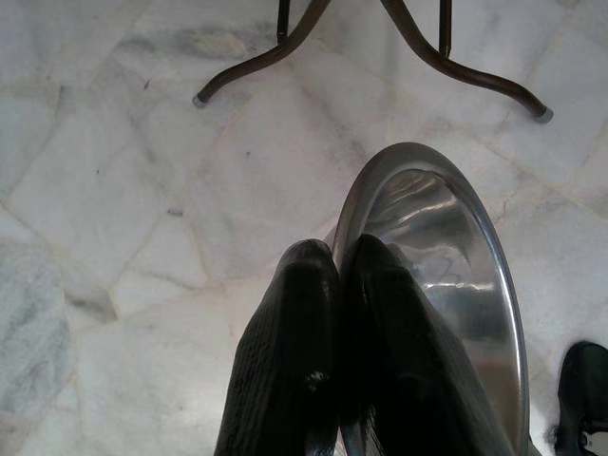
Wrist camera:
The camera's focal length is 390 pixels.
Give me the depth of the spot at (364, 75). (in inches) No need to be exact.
29
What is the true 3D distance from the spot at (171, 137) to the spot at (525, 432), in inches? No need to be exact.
31
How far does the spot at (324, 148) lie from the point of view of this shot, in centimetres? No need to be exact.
74
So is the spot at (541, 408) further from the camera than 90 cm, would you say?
Nope.
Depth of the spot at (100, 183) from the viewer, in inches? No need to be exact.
32
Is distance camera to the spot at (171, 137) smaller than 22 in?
Nope.
